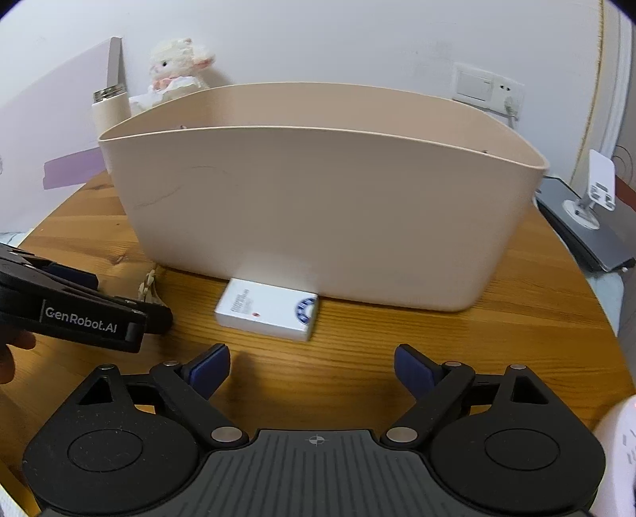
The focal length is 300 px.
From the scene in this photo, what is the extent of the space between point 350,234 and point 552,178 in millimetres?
708

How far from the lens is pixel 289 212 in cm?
14.8

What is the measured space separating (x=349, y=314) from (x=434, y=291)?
58mm

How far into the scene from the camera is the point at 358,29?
0.43 metres

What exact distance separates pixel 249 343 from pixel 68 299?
110mm

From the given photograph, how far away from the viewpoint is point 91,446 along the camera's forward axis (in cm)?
4.2

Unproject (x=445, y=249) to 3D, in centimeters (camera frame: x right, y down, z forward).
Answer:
(6.7, -1.6, 14.7)

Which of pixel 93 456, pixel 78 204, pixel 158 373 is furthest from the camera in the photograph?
pixel 78 204

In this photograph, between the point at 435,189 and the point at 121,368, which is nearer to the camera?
the point at 435,189

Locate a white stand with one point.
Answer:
[592,214]

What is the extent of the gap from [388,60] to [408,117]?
1.137ft

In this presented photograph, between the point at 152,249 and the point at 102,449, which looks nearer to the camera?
the point at 102,449

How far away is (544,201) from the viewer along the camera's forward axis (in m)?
0.44

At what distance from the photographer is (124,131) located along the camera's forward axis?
0.18 m

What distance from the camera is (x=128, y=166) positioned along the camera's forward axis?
0.14m

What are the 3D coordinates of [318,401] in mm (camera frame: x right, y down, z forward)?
(0, 66, 150)

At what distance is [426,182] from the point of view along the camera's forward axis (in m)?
0.12

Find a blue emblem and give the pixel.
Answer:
[302,310]

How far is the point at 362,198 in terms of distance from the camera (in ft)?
0.44
